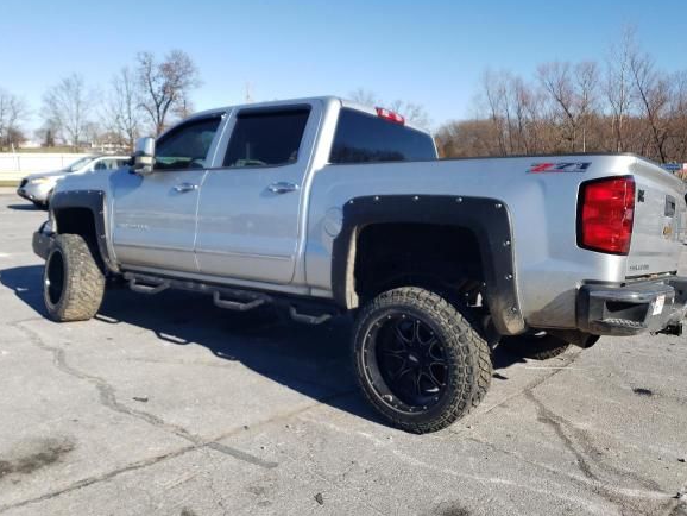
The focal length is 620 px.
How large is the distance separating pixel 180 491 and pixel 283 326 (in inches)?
124

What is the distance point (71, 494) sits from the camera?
110 inches

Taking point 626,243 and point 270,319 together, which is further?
point 270,319

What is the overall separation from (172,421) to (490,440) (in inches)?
71.5

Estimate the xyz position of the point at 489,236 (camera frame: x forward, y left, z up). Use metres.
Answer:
(3.17, -0.75, 0.11)

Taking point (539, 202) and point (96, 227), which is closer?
point (539, 202)

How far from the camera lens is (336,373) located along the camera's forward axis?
180 inches

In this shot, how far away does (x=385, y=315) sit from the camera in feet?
11.6

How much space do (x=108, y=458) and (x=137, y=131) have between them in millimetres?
54187

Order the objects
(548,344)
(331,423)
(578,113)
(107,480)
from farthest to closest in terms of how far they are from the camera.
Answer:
(578,113) → (548,344) → (331,423) → (107,480)

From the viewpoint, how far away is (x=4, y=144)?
8001 centimetres

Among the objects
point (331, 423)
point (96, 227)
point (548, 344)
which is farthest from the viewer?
point (96, 227)

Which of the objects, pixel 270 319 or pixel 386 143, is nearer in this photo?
pixel 386 143

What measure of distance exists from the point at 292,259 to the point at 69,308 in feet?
8.98

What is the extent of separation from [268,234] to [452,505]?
215cm

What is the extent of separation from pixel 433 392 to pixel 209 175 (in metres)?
2.33

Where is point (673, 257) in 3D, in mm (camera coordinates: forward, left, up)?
(3792, -2037, 4)

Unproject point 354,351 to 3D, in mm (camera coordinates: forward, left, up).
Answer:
(3688, -68, -555)

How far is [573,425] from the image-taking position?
3668 millimetres

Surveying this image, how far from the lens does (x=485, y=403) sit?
4.01 m

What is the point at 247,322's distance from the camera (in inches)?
239

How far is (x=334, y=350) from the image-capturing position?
17.1 feet

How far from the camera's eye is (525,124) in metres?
26.9
